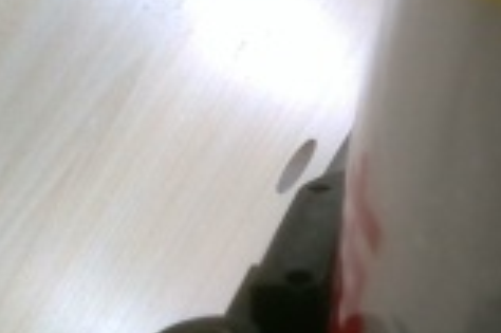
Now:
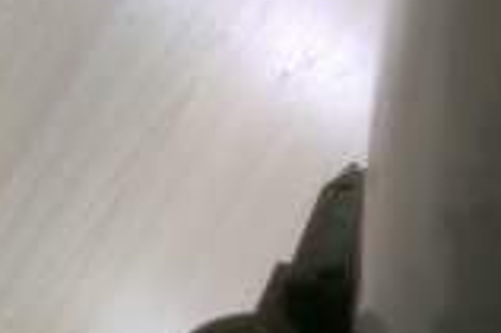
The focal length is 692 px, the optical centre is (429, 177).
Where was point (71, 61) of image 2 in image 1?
[7, 25]
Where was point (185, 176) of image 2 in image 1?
[136, 153]
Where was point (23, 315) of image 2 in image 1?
out of view
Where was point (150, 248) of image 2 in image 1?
[99, 232]
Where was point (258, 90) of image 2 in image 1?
[214, 61]
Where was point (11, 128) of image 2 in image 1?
out of view
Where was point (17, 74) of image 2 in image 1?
out of view
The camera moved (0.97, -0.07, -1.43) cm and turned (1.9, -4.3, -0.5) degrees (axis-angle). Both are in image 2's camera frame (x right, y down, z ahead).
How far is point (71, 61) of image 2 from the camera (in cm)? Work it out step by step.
Same point in image 1: (7, 25)
Lens distortion: small
Corrected for the turn = (7, 25) rotated by (-1.9, 4.3, 0.5) degrees = (79, 51)
Shift in y = 51 - 61 = -10 px
Pixels from centre = 51 - 177 = -126 px
Depth = (focal length * move down - pixels from centre * move ahead) / shift = (692 * (-0.07) - (-126) * (-1.43)) / (-10) = (-48.44 - 180.18) / (-10) = -228.62 / (-10) = 22.9 cm
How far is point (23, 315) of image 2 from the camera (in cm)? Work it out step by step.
Same point in image 1: out of view, so can't triangulate
Depth by eye ~ 28.3 cm
